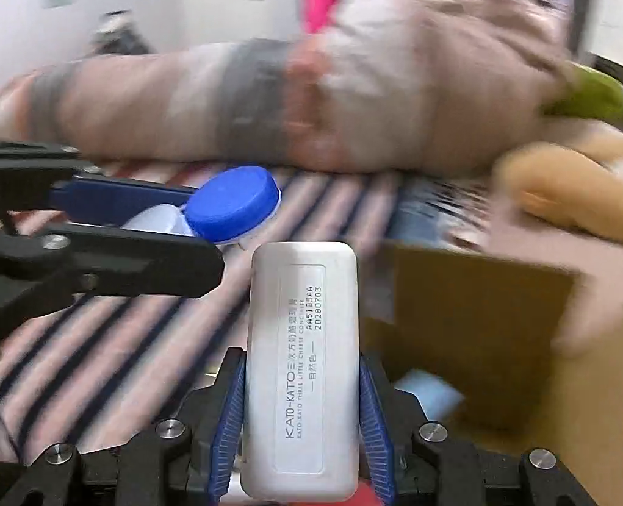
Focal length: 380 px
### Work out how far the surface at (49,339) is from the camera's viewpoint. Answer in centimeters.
approximately 37.6 cm

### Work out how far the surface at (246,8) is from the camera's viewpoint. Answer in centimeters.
approximately 275.5 cm

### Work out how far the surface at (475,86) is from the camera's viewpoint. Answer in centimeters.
approximately 51.1 cm

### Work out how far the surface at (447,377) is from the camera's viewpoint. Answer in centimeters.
approximately 26.5 cm

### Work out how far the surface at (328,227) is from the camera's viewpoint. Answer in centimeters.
approximately 56.4 cm

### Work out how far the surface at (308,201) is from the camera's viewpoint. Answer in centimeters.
approximately 62.6 cm

